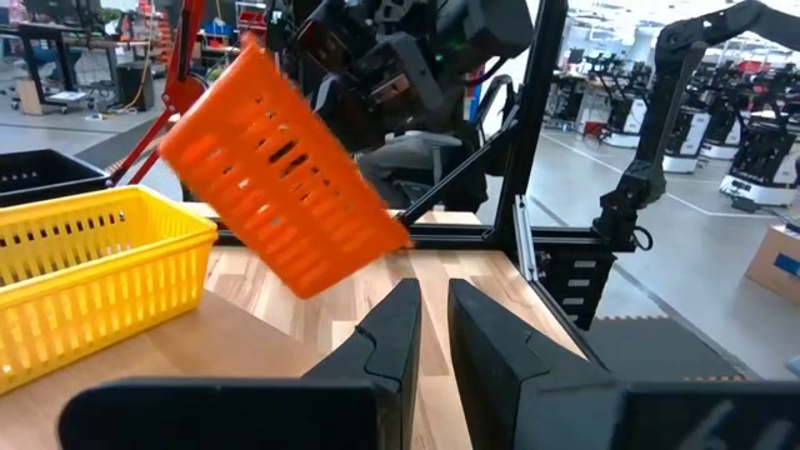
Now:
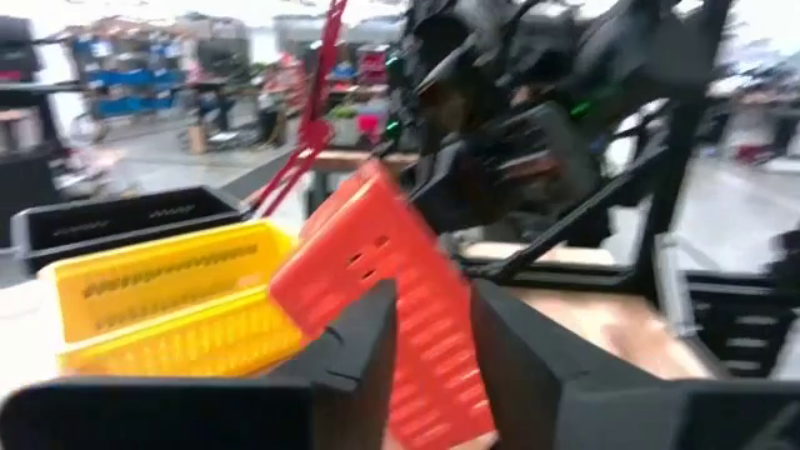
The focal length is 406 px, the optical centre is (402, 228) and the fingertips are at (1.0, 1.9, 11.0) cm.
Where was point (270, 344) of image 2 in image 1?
[152, 306]
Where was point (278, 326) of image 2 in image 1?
[164, 287]
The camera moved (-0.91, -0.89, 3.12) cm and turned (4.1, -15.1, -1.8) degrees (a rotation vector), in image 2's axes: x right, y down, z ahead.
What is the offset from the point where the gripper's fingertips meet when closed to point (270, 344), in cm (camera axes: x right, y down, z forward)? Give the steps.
Match in image 1: (152, 306)
Lens distortion: small
Without the rotation = (152, 306) rotated by (-4.1, 15.1, 1.8) degrees = (277, 320)
Disparity in y = 320 - 344 = -24 px
Pixels from centre = 320 - 228 = 92 px
Depth = (focal length * move down - pixels from centre * move ahead) / disparity = (406 * (-0.89) - 92 * 3.12) / (-24) = (-361.34 - 287.04) / (-24) = -648.38 / (-24) = 27.0 cm
Right of the camera = (x - centre x) * depth / focal length = (270 - 402) * 27.0 / 406 = -8.8 cm
Down from the camera = (y - centre y) * depth / focal length = (344 - 228) * 27.0 / 406 = 7.7 cm
Offset = (right, down, depth) - fingertips = (-8.8, 7.7, 27.0) - (1.0, 1.9, 11.0) = (-9.8, 5.8, 16.0) cm
Is that point where the fingertips would close? no
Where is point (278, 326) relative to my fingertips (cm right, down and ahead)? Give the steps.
Match in image 1: (164, 287)
Lens distortion: small
Without the rotation = (164, 287) rotated by (-4.1, 15.1, 1.8) degrees = (287, 304)
Disparity in y = 304 - 326 = -22 px
Pixels from centre = 304 - 228 = 76 px
Depth = (focal length * move down - pixels from centre * move ahead) / disparity = (406 * (-0.89) - 76 * 3.12) / (-22) = (-361.34 - 237.12) / (-22) = -598.46 / (-22) = 27.2 cm
Right of the camera = (x - centre x) * depth / focal length = (278 - 402) * 27.2 / 406 = -8.3 cm
Down from the camera = (y - centre y) * depth / focal length = (326 - 228) * 27.2 / 406 = 6.6 cm
Offset = (right, down, depth) - fingertips = (-8.3, 6.6, 27.2) - (1.0, 1.9, 11.0) = (-9.3, 4.7, 16.2) cm
Is that point where the fingertips would close? no
